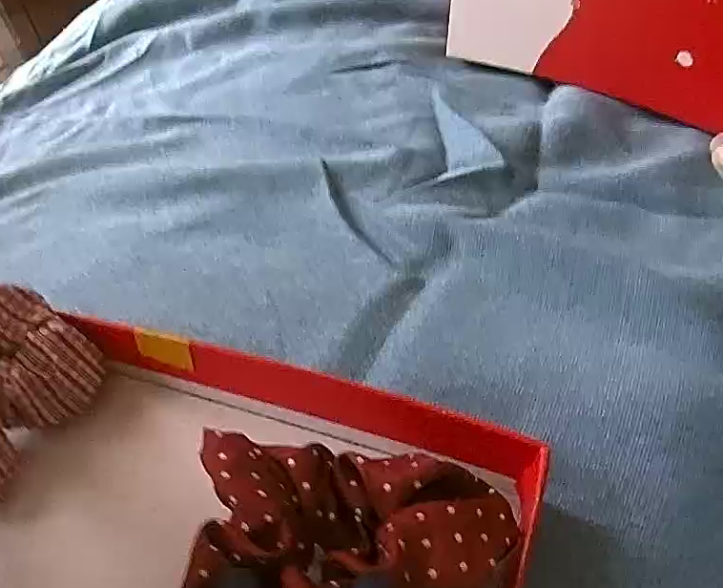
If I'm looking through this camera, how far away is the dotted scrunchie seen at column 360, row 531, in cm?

13.6 cm

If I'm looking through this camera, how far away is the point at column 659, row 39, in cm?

31.0 cm

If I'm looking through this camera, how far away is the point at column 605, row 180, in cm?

28.2 cm

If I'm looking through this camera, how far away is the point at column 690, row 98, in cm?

31.4 cm

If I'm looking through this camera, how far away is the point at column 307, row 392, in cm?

18.3 cm

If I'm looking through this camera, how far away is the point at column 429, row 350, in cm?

21.3 cm

